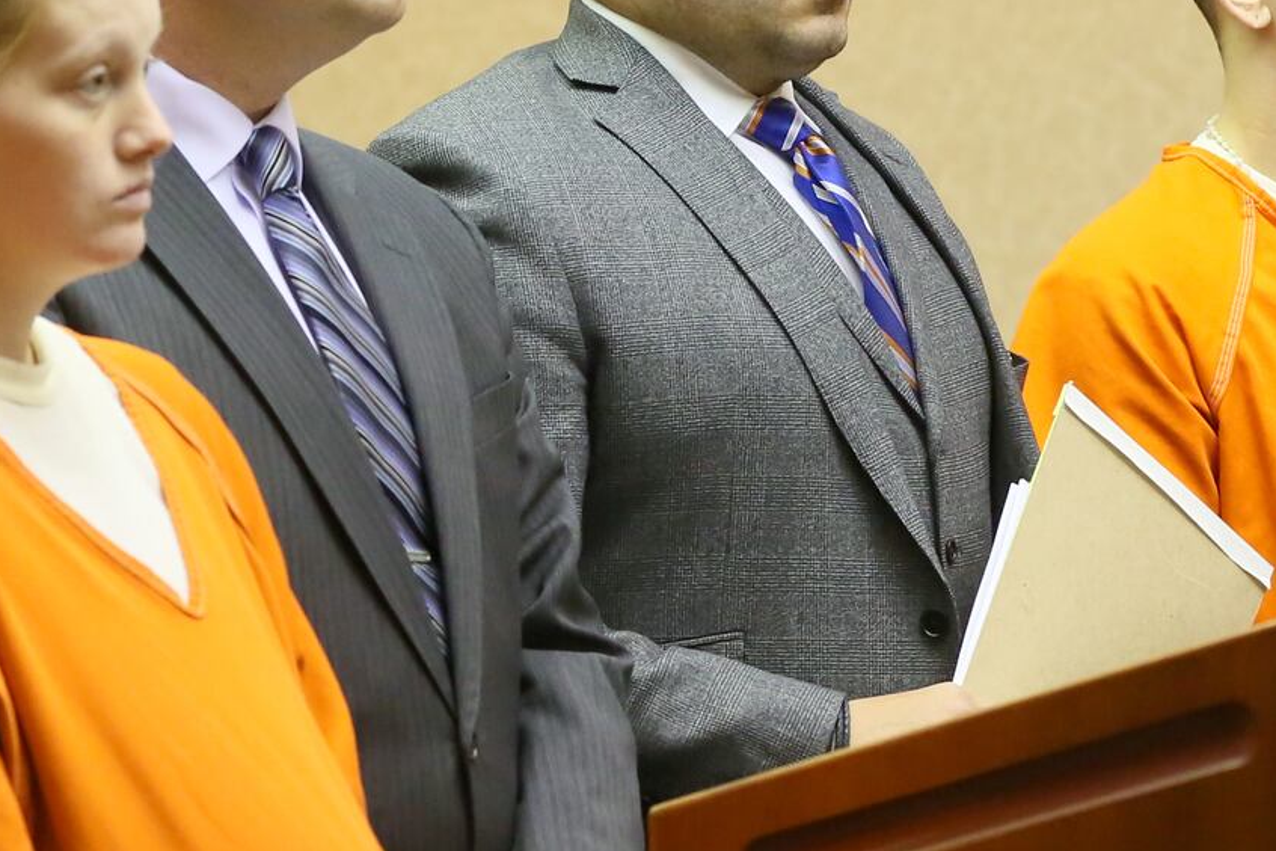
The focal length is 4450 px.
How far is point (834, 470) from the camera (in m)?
2.86
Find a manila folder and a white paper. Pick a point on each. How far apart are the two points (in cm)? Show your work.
Manila folder: at (1104, 568), depth: about 247.3 cm
White paper: at (1165, 486), depth: about 244.0 cm
Gap across the image: about 5.4 cm
Depth gap = 247.3 - 244.0 = 3.3 cm
Distance = sqrt(gap across the image^2 + depth gap^2) = sqrt(5.4^2 + 3.3^2) = 6.3 cm
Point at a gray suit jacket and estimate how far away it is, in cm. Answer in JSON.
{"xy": [509, 559], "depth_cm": 259.3}
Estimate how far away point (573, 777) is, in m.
2.59
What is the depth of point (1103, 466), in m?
2.46
